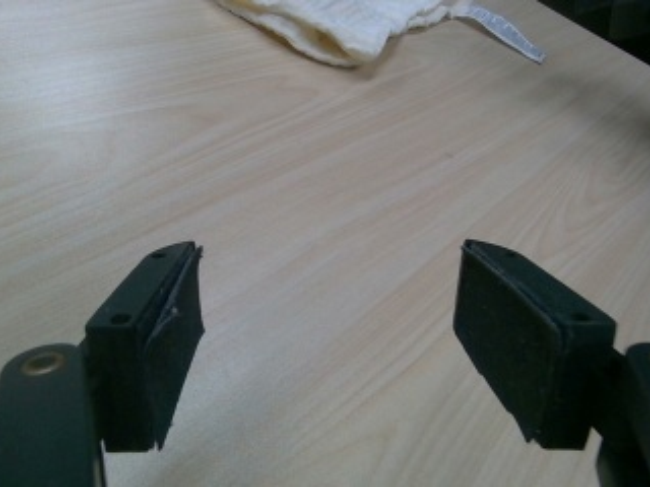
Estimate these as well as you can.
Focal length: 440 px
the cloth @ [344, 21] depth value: 13 in
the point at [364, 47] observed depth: 12 in
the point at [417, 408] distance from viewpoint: 7 in
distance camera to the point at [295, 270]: 8 in
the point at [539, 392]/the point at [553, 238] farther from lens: The point at [553, 238]
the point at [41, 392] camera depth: 2 in
